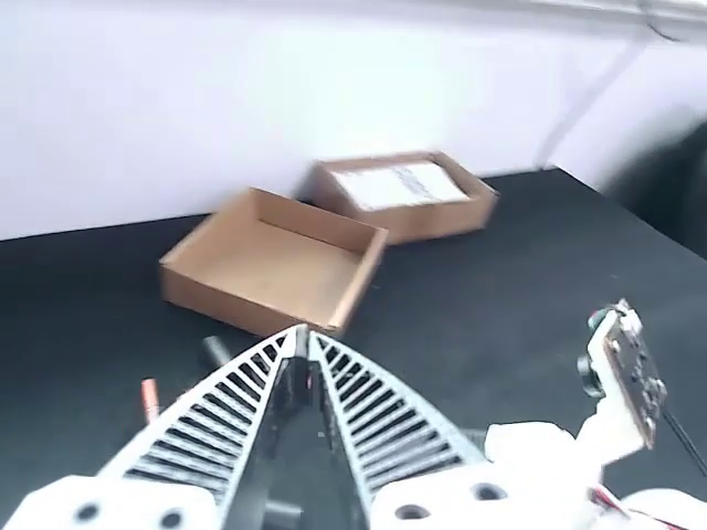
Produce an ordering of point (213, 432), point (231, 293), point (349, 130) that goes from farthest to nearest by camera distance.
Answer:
point (349, 130)
point (231, 293)
point (213, 432)

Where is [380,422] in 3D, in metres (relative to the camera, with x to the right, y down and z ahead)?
(0.007, 0.031, 0.095)

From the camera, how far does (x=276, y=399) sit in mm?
110

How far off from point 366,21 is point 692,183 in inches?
29.54

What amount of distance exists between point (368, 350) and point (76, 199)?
12.47 inches

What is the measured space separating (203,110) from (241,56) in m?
0.065

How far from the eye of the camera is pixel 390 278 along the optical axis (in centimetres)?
53.0

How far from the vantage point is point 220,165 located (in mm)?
549

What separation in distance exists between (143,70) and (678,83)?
903mm

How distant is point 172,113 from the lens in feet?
1.612

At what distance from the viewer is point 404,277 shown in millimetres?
538

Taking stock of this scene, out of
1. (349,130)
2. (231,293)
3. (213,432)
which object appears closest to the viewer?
(213,432)

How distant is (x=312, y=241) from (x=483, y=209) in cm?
23.0

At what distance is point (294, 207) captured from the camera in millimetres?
544

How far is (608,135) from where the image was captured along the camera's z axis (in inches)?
34.73

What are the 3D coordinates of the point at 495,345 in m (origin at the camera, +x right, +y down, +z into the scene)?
(0.148, 0.083, 0.487)

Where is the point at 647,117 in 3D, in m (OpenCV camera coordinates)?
(0.551, -0.257, 0.909)

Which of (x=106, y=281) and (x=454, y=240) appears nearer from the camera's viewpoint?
(x=106, y=281)

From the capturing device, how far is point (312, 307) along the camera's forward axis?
0.459 meters

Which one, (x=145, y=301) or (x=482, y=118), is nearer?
(x=145, y=301)

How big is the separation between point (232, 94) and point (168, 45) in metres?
0.076

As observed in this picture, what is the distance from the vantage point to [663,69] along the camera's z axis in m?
0.841

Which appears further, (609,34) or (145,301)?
(609,34)
